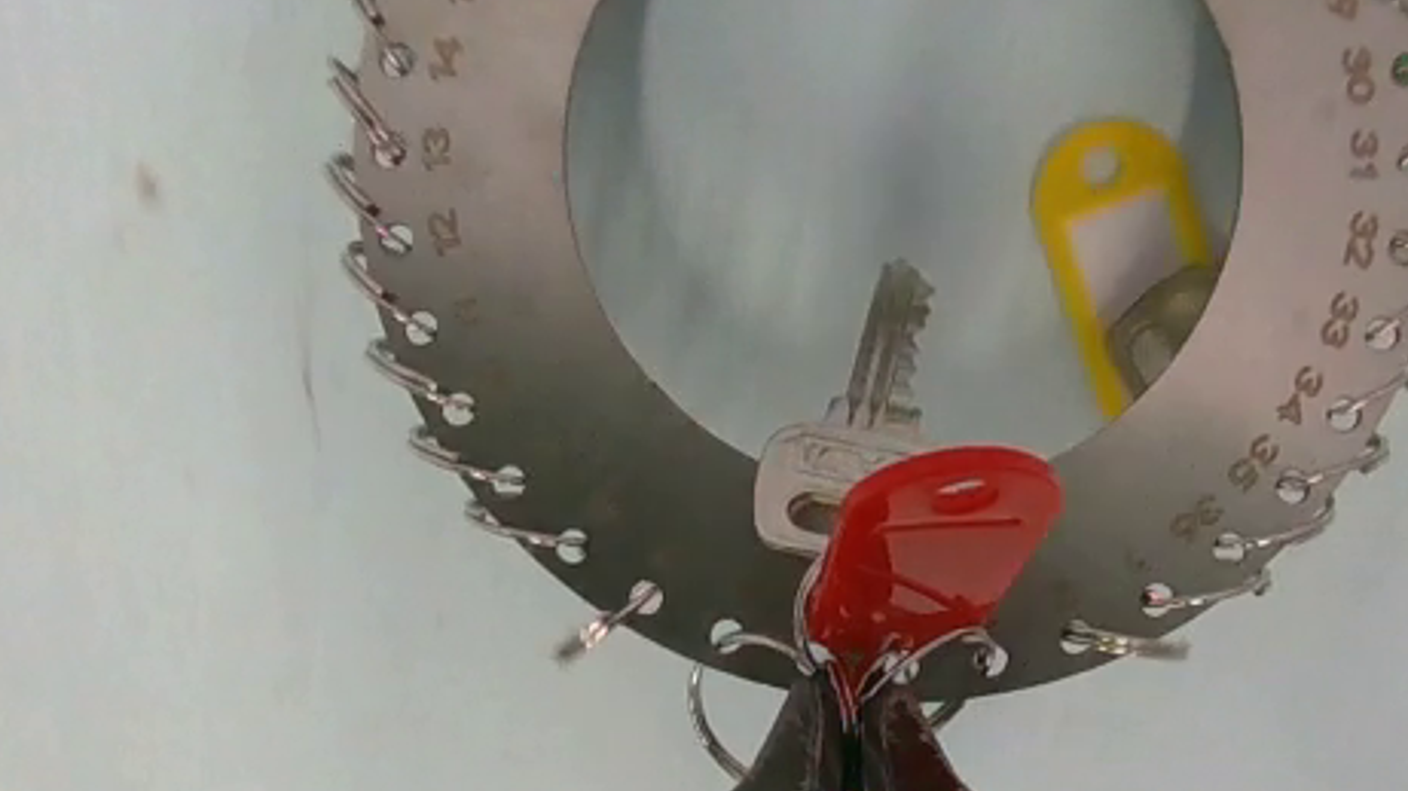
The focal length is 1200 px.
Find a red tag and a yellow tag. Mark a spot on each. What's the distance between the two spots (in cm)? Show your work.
Red tag: pixel (936, 532), depth ≈ 13.6 cm
Yellow tag: pixel (1113, 209), depth ≈ 16.7 cm
Offset in the image plane ≈ 5.3 cm
Depth offset = 16.7 - 13.6 = 3.1 cm
Total distance = √(offset in the image plane² + depth offset²) = √(5.3² + 3.1²) = 6.1 cm
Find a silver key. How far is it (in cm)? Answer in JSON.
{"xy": [813, 462], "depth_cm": 15.5}
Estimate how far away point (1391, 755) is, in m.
0.199
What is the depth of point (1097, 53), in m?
0.165
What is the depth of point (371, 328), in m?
0.184
